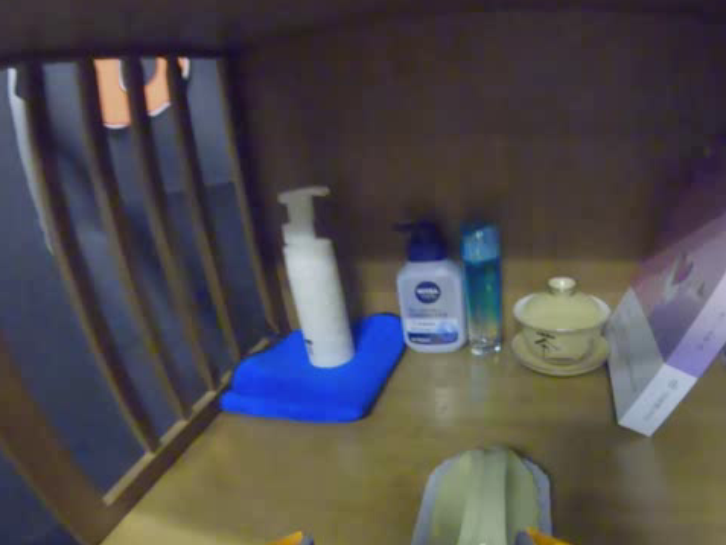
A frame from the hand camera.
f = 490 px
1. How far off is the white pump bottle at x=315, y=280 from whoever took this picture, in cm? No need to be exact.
43 centimeters.
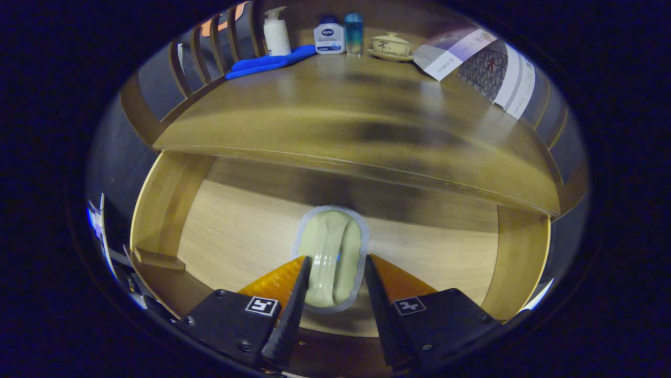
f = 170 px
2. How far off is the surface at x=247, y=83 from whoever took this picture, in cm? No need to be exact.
16 centimeters.
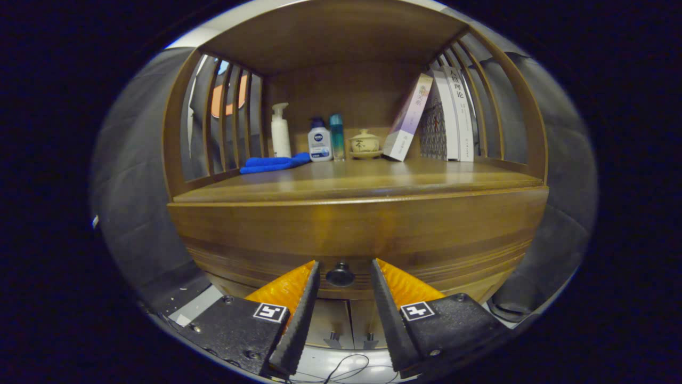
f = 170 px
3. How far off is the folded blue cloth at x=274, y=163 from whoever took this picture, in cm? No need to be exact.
35 centimeters.
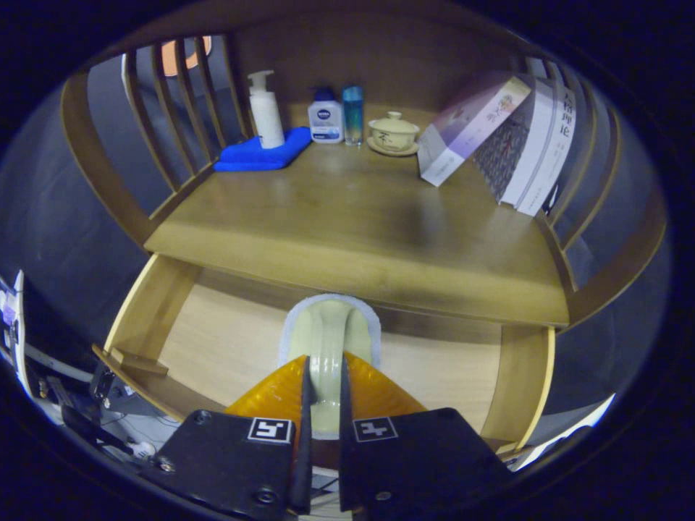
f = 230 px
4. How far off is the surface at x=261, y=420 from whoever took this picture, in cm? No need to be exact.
6 centimeters.
